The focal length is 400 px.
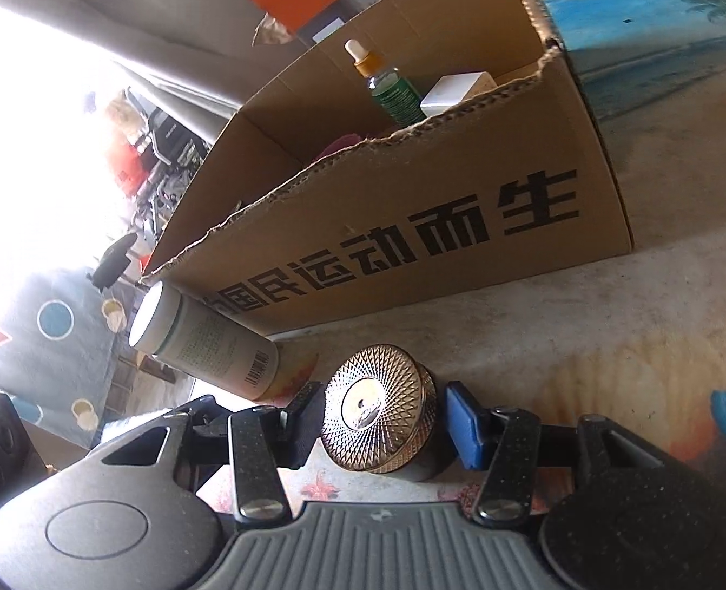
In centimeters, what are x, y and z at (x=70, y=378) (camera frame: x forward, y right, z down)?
(186.1, -170.1, 47.6)

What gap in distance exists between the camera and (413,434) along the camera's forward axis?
132 mm

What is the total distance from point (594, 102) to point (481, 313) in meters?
0.172

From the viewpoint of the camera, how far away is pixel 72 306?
1.922 metres

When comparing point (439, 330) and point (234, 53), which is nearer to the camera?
point (439, 330)

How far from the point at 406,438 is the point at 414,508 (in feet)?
0.245

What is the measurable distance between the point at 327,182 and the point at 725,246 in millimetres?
184

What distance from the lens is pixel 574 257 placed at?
177mm

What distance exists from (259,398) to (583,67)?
14.56 inches

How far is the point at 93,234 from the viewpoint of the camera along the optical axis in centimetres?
204.2

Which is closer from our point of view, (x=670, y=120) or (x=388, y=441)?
(x=388, y=441)

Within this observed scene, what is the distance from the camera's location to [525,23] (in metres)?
0.254

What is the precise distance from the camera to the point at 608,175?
0.415ft

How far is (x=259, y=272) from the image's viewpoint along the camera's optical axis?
241 mm

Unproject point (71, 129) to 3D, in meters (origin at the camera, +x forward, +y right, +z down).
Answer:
(1.805, -1.757, -0.982)

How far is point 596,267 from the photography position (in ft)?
0.575

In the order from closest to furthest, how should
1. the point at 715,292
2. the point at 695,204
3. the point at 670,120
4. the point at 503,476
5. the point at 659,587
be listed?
the point at 659,587 < the point at 503,476 < the point at 715,292 < the point at 695,204 < the point at 670,120
